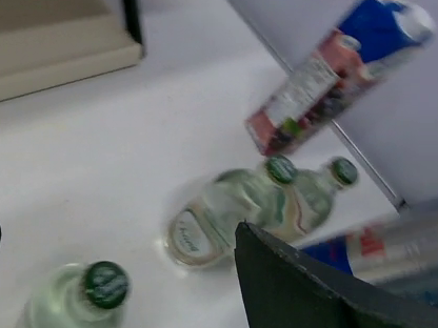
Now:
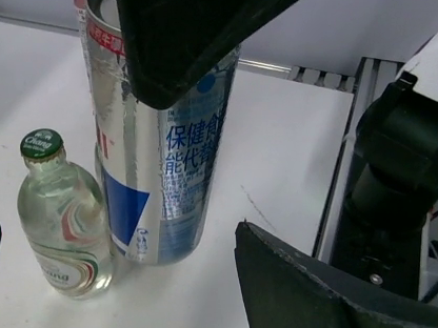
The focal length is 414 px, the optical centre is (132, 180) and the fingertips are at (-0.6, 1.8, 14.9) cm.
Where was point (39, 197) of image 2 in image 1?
[246, 198]
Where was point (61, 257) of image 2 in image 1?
[214, 239]
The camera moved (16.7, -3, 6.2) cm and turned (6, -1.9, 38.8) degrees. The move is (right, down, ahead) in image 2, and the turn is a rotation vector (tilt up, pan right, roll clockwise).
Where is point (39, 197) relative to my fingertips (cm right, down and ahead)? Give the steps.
In image 1: (246, 198)
Lens distortion: small
With the camera's turn undone = (246, 198) rotated by (-6, 1.9, -38.8) degrees = (260, 158)
Shift in x = 260 - 39 = 221 px
Pixels from centre = 260 - 132 = 128 px
Depth = (focal length × move right - pixels from centre × move ahead) / shift = (414 × 16.7 - 128 × 6.2) / 221 = (6913.8 - 793.6) / 221 = 6120.2 / 221 = 27.7 cm
Right of the camera = (x - centre x) × depth / focal length = (39 - 132) × 27.7 / 414 = -6.2 cm
Down from the camera = (y - centre y) × depth / focal length = (197 - 180) × 27.7 / 414 = 1.1 cm
From the fingertips = (right, down, depth) - fingertips = (-6.2, 1.1, 27.7) - (-0.6, 1.8, 14.9) = (-5.6, -0.7, 12.8) cm
If I closed now, would that point be between the fingertips? no
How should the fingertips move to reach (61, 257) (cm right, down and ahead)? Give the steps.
In image 1: (214, 239)
Lens distortion: small
With the camera's turn undone = (214, 239) rotated by (-6, 1.9, -38.8) degrees = (262, 210)
Shift in x = 262 - 61 = 201 px
Pixels from centre = 262 - 132 = 130 px
Depth = (focal length × move right - pixels from centre × move ahead) / shift = (414 × 16.7 - 130 × 6.2) / 201 = (6913.8 - 806) / 201 = 6107.8 / 201 = 30.4 cm
Right of the camera = (x - centre x) × depth / focal length = (61 - 132) × 30.4 / 414 = -5.2 cm
Down from the camera = (y - centre y) × depth / focal length = (257 - 180) × 30.4 / 414 = 5.7 cm
From the fingertips = (right, down, depth) - fingertips = (-5.2, 5.7, 30.4) - (-0.6, 1.8, 14.9) = (-4.6, 3.9, 15.5) cm
If I closed now, would that point be between the fingertips? no
